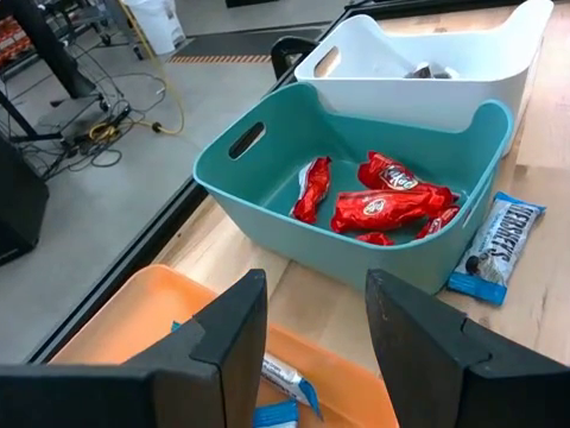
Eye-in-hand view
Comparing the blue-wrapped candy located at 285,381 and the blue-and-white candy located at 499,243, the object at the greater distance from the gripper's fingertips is the blue-and-white candy.
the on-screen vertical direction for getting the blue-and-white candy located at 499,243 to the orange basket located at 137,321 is down
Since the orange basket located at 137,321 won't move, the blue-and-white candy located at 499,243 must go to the left in the image to meet it.
